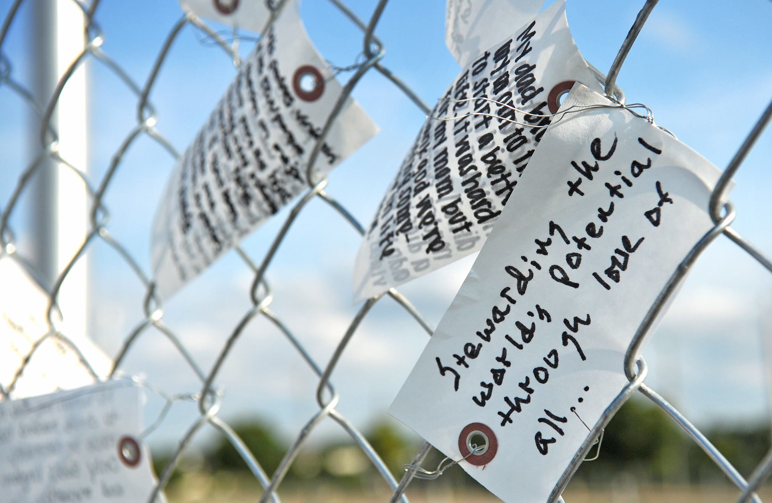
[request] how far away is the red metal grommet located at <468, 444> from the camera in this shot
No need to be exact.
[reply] That's 393 millimeters.
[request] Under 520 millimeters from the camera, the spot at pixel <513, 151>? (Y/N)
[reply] Y
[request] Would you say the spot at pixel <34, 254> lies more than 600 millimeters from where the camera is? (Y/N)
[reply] N
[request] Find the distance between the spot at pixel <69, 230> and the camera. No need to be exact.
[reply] Somewhere near 426 millimeters.
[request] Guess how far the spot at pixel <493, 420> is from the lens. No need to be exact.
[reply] Looks like 393 millimeters.
